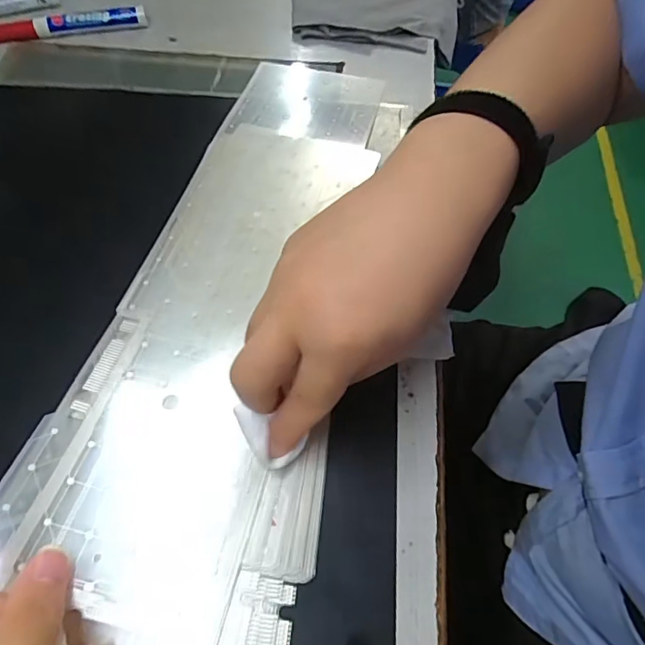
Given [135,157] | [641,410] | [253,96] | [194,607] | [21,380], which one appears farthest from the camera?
[135,157]

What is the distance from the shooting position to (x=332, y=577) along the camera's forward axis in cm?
22.0

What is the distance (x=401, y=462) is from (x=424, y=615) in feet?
0.218

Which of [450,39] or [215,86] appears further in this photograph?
[450,39]

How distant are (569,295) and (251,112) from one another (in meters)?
0.668

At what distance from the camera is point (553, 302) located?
33.17 inches

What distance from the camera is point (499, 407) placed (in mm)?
474

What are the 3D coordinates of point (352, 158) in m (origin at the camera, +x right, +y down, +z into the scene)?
(0.022, -0.118, 0.350)

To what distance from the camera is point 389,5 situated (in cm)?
47.8

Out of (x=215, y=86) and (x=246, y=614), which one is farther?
(x=215, y=86)

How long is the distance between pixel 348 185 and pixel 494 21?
1.132m

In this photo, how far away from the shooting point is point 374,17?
46.5 cm

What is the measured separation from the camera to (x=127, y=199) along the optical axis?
462 millimetres

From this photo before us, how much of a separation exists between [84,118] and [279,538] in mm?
389

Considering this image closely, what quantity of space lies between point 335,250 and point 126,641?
0.182 metres

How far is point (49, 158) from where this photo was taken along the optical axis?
0.436 m

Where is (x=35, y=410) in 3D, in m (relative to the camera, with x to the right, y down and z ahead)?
(-0.156, 0.048, 0.267)

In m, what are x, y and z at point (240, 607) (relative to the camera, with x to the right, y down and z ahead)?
(-0.035, 0.122, 0.210)

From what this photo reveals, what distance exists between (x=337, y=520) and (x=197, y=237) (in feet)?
0.630

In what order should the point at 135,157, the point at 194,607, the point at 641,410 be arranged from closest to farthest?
the point at 194,607 → the point at 641,410 → the point at 135,157

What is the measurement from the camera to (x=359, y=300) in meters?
0.189

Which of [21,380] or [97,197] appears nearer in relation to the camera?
[21,380]

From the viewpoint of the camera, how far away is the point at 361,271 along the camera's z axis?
193 millimetres
